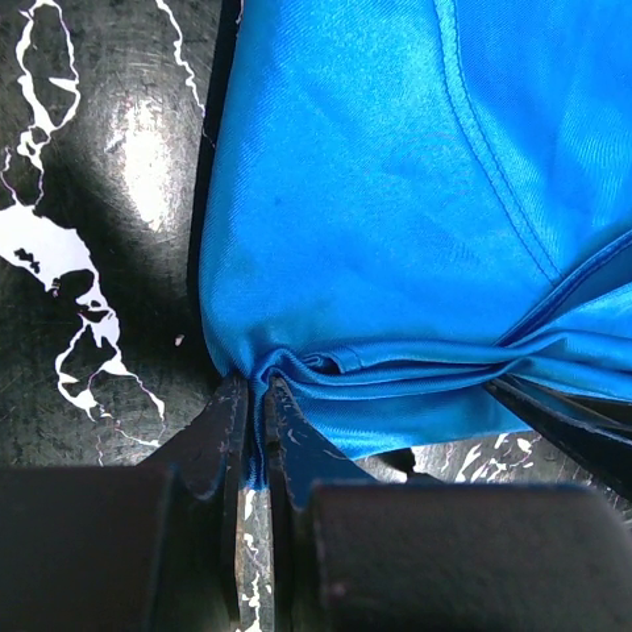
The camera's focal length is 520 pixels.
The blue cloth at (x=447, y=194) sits eight centimetres from the gripper's fingertips.
